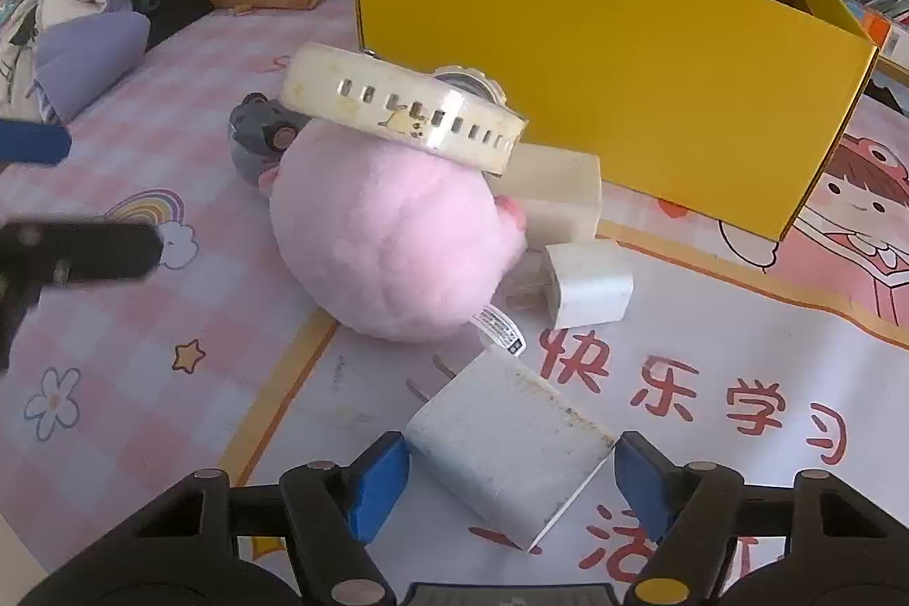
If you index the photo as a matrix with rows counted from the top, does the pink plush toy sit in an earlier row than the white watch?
no
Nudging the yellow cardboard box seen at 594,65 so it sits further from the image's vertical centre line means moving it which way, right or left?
right
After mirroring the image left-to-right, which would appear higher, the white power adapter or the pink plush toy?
the pink plush toy
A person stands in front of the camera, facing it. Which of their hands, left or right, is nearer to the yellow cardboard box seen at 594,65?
left
